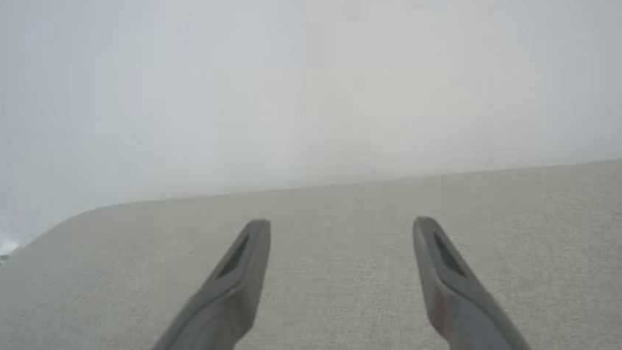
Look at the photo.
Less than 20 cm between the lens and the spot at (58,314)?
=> no
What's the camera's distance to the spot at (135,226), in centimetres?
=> 49.8 cm
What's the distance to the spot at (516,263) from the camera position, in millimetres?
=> 249 mm
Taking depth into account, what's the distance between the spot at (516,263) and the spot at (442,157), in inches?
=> 12.4 in
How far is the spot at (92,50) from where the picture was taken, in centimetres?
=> 65.3 cm
